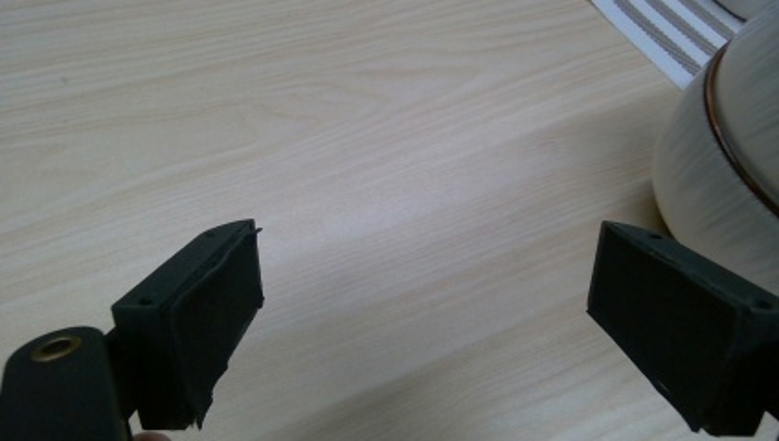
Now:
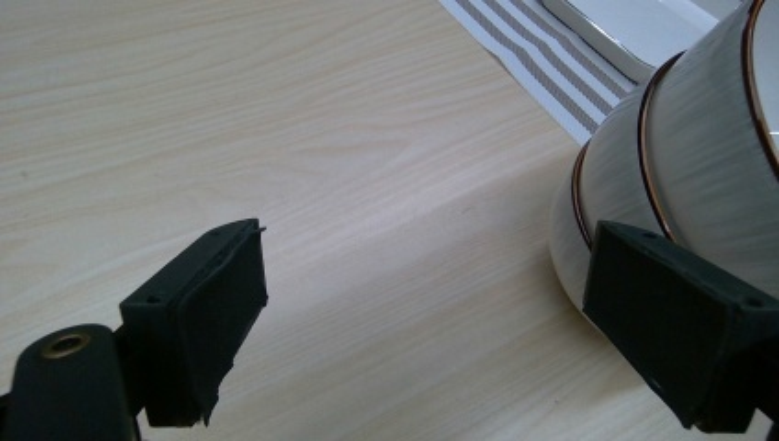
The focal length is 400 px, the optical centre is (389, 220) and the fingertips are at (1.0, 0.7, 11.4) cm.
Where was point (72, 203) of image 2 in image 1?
[113, 111]
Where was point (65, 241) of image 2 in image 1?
[104, 149]
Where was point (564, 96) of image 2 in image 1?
[657, 31]
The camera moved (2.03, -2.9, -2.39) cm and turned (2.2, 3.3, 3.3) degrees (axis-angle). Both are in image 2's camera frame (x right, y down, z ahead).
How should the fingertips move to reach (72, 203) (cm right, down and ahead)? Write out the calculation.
In image 1: (113, 111)
Lens distortion: small
Without the rotation = (113, 111) rotated by (-2.2, -3.3, -3.3) degrees = (75, 140)
Parallax in y = 140 - 203 = -63 px
Pixels from centre = 140 - 220 = -80 px
Depth = (focal length * move down - pixels from centre * move ahead) / parallax = (400 * (-2.9) - (-80) * (-2.39)) / (-63) = (-1160 - 191.2) / (-63) = -1351.2 / (-63) = 21.4 cm
Right of the camera ≈ -17.2 cm
Down from the camera ≈ -1.0 cm
Offset = (right, down, depth) - fingertips = (-17.2, -1.0, 21.4) - (1.0, 0.7, 11.4) = (-18.2, -1.7, 10.0) cm
Between the fingers? no
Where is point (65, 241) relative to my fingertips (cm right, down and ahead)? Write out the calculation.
In image 1: (104, 149)
Lens distortion: small
Without the rotation = (104, 149) rotated by (-2.2, -3.3, -3.3) degrees = (66, 180)
Parallax in y = 180 - 241 = -61 px
Pixels from centre = 180 - 220 = -40 px
Depth = (focal length * move down - pixels from centre * move ahead) / parallax = (400 * (-2.9) - (-40) * (-2.39)) / (-61) = (-1160 - 95.6) / (-61) = -1255.6 / (-61) = 20.6 cm
Right of the camera ≈ -16.9 cm
Down from the camera ≈ 1.1 cm
Offset = (right, down, depth) - fingertips = (-16.9, 1.1, 20.6) - (1.0, 0.7, 11.4) = (-17.9, 0.4, 9.2) cm
Between the fingers? no
